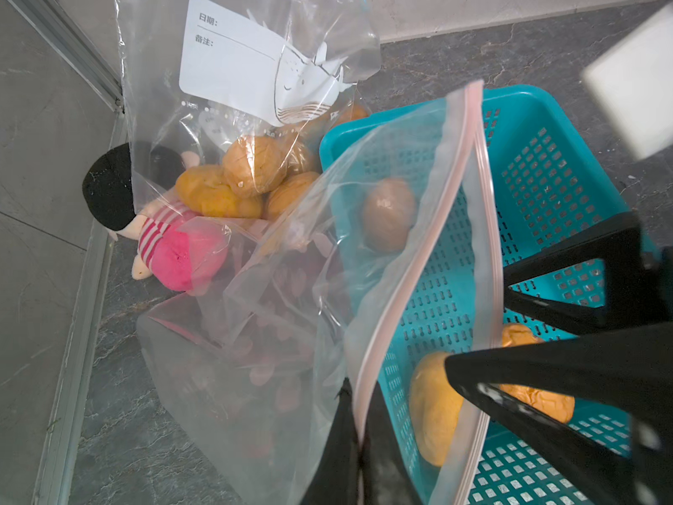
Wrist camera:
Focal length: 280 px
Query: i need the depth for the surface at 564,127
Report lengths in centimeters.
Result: 26.6 centimeters
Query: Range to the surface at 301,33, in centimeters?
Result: 28.1 centimeters
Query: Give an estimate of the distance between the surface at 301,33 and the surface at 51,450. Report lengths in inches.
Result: 20.1 inches
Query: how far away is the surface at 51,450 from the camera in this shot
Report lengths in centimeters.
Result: 36.3 centimeters
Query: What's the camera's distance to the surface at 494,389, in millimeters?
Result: 108 millimeters
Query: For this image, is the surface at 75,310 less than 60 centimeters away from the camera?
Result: Yes
